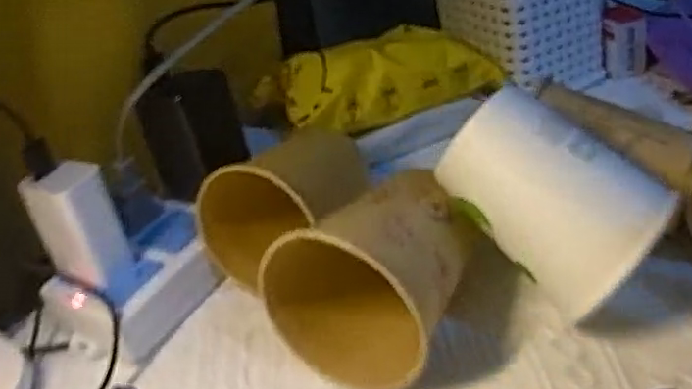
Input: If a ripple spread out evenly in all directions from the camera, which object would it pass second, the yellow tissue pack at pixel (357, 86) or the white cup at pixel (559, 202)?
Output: the yellow tissue pack
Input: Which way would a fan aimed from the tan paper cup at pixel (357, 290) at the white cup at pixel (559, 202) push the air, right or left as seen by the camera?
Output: right
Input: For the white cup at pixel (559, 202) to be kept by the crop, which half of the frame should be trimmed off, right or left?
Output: left
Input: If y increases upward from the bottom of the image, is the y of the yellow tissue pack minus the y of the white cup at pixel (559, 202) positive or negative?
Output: positive
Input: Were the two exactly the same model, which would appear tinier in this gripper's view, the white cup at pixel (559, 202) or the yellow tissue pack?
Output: the yellow tissue pack
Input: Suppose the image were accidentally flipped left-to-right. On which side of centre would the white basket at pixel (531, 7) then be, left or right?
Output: left
